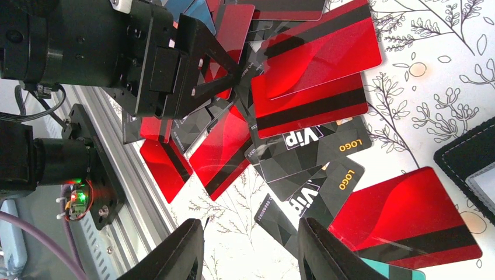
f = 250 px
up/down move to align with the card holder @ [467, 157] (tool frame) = up by 0.6 cm
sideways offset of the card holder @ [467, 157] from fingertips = right by 11.6 cm
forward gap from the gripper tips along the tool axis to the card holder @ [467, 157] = 5.0 cm
